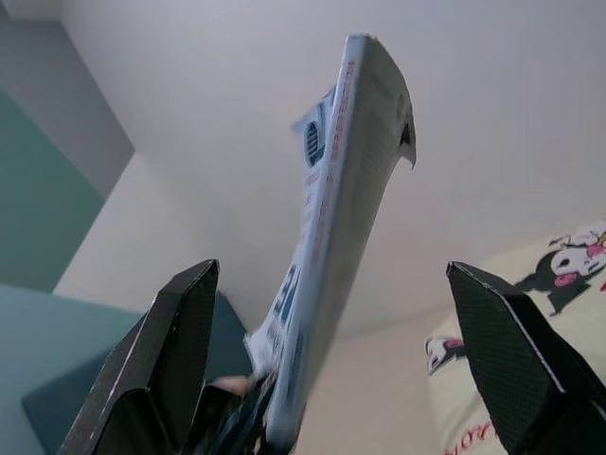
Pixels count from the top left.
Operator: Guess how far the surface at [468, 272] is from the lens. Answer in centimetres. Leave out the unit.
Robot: 10.1
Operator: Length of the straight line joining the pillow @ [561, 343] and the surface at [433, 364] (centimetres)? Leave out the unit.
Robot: 60.1
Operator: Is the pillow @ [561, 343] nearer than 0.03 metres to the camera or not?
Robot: no
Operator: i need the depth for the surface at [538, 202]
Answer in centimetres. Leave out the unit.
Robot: 82.3
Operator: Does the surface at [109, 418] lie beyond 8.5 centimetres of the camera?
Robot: no
